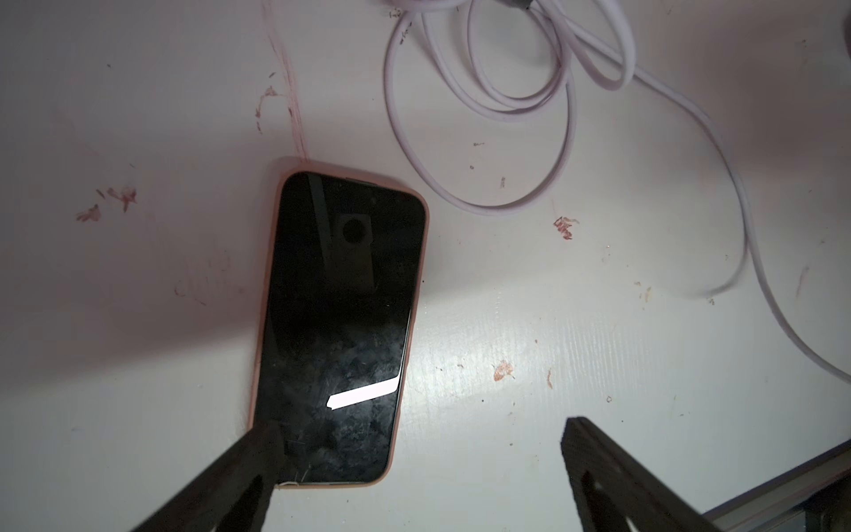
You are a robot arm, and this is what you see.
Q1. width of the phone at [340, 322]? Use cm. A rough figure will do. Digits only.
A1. 8

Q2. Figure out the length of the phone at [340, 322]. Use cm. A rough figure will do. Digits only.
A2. 16

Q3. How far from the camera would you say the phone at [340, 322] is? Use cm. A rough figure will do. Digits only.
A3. 15

